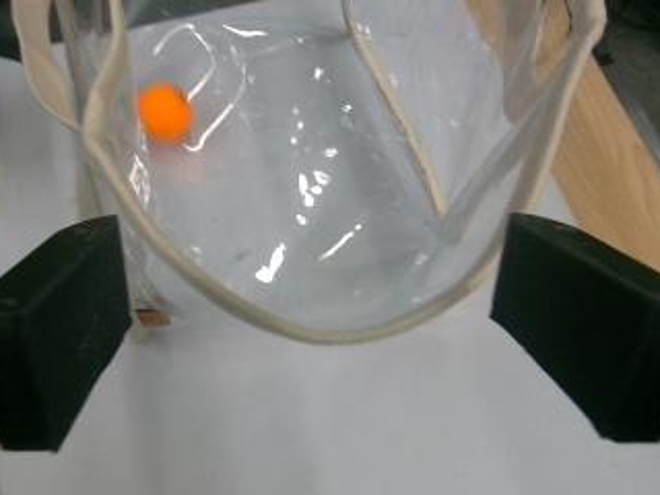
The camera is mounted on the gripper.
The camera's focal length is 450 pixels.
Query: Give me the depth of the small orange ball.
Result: 0.342 m.
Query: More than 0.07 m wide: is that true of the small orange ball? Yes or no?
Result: No.
